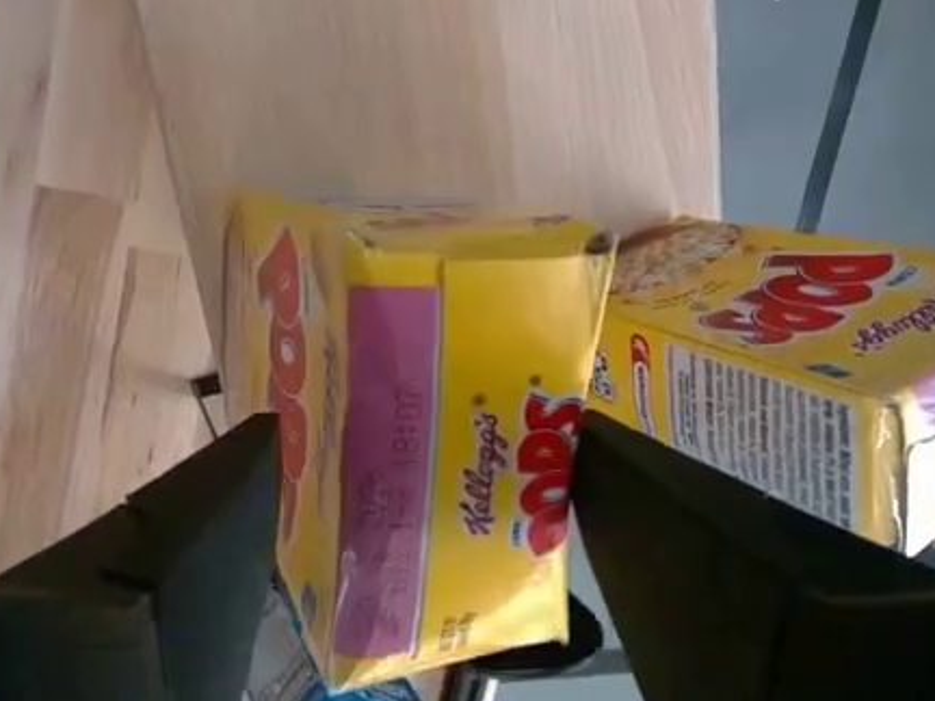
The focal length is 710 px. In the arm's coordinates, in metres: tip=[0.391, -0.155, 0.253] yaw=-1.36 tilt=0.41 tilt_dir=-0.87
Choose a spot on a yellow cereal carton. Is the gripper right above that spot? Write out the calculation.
Yellow cereal carton: pixel (412, 316)
Where the gripper would land: (434, 439)
Error right in the picture ≈ -0.009 m
Error up in the picture ≈ 0.021 m
Picture right, in the arm's axes = (cos(yaw), sin(yaw)) = (cos(-1.36), sin(-1.36)) = (0.209, -0.978)
Picture up, in the arm's axes = (-sin(yaw), cos(yaw)) = (0.978, 0.209)
Move = error right × picture right + error up × picture up = -0.009 × (0.209, -0.978) + 0.021 × (0.978, 0.209) = (0.019, 0.013) m
New position = tip + move = (0.391, -0.155) + (0.019, 0.013) = (0.410, -0.142) m
Distance to move = √(0.019² + 0.013²) = 0.023 m
Lined up (within 0.02 m)? 0.023 ≥ 0.02, so no
